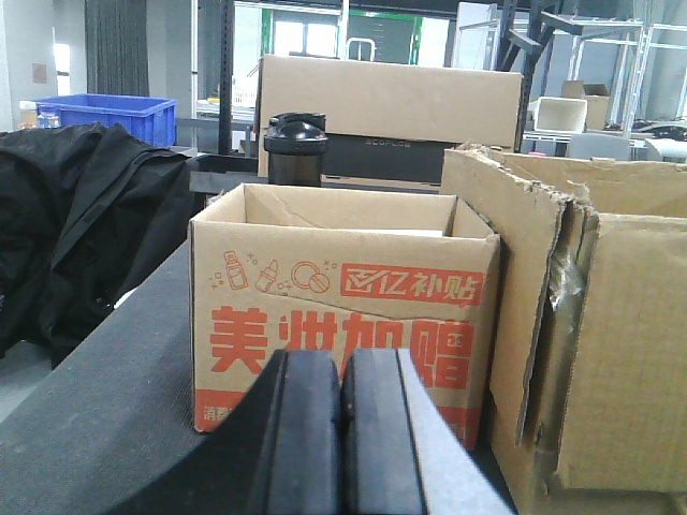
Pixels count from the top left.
(1) Give me the depth of the black jacket near column 75, row 247.
Solution: 1.063 m.
(2) Compute the depth of the large box near column 601, row 343 in camera coordinates.
Solution: 0.268 m.
(3) Check whether the distance from the camera to the surface at column 422, row 426 exceeds 0.2 m. (Y/N)
Solution: N.
(4) please estimate depth for the printed box near column 344, row 311
Solution: 0.338 m.
(5) What is the depth value of the surface at column 549, row 275?
Solution: 0.279 m.
(6) Of the surface at column 598, row 313 and the surface at column 63, row 208, which one is farther from the camera?
Solution: The surface at column 63, row 208.
(7) Find the real distance, not the image one, between the black jacket near column 75, row 247 and the printed box near column 344, row 311.
Solution: 0.891 m.
(8) The surface at column 318, row 356 closer than the surface at column 128, row 418? (Y/N)
Solution: Y.
